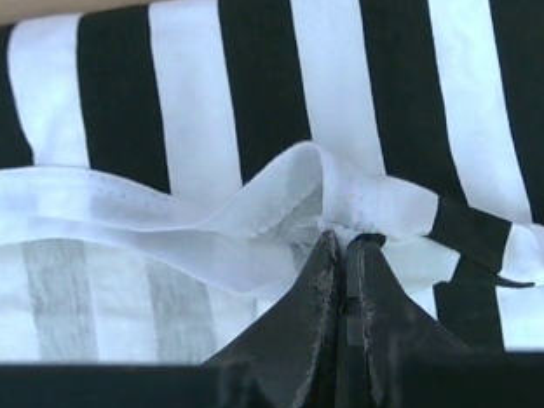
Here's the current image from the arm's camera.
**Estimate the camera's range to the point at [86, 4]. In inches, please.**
Around 8.7in

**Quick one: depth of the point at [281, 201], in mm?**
Around 201mm

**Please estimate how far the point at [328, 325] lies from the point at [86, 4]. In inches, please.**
Around 6.3in

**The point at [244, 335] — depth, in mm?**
Around 94mm

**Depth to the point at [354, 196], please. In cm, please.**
Around 18.9cm

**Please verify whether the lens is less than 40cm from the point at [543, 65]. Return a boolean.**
True

